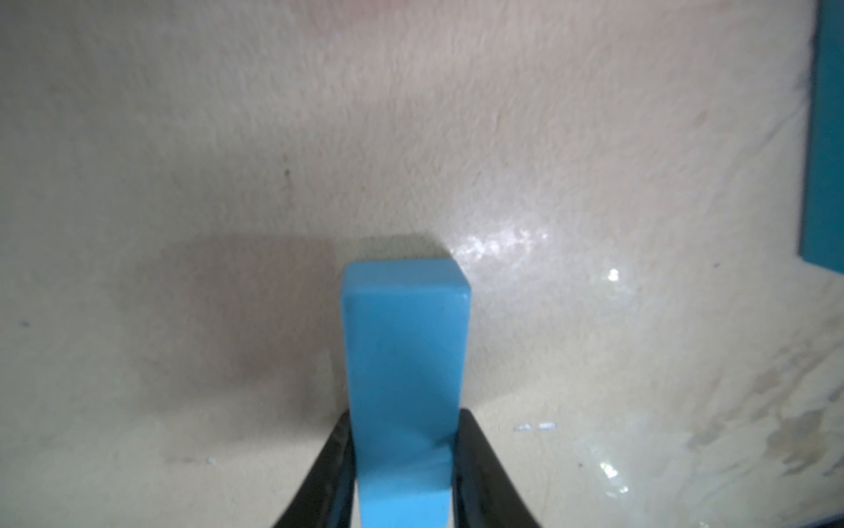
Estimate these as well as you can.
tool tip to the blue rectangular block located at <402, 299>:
5.0 centimeters
